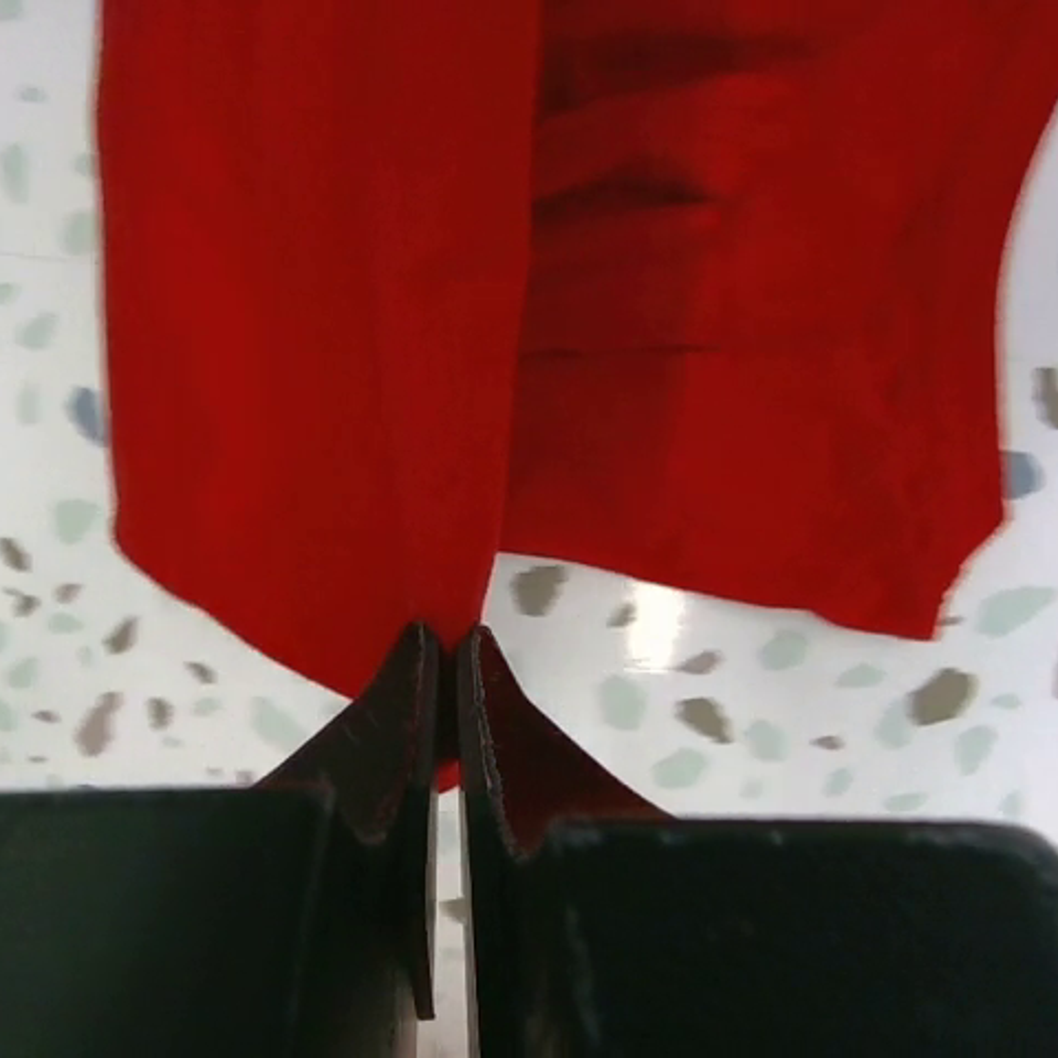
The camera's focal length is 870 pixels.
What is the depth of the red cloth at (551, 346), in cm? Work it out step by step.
True span: about 25.2 cm
Edge pixels: (109, 346), (992, 346)
Span in pixels = 992 - 109 = 883 px
Distance from the camera = focal length * true span / span in pixels = 870 * 25.2 / 883 = 24.8 cm
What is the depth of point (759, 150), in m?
0.216
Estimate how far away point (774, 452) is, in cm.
24.0
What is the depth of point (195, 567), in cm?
28.4
